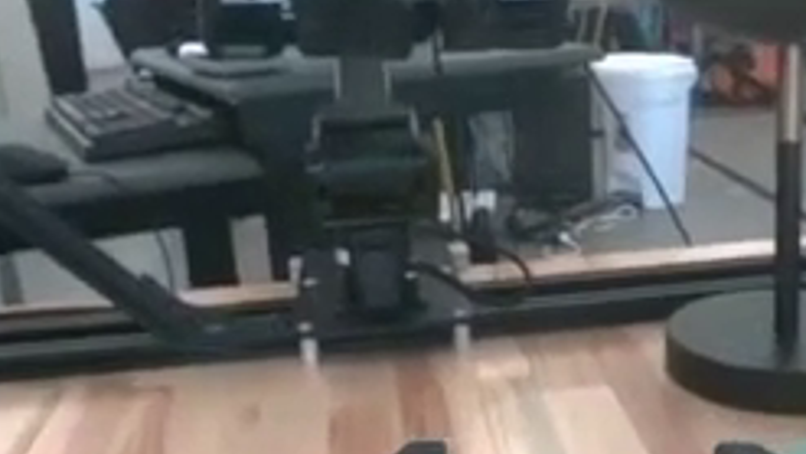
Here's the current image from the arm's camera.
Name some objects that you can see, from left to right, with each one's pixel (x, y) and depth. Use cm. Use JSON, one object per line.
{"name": "black keyboard", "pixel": [122, 122], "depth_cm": 118.1}
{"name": "white bucket", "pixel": [651, 96], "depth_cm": 420.5}

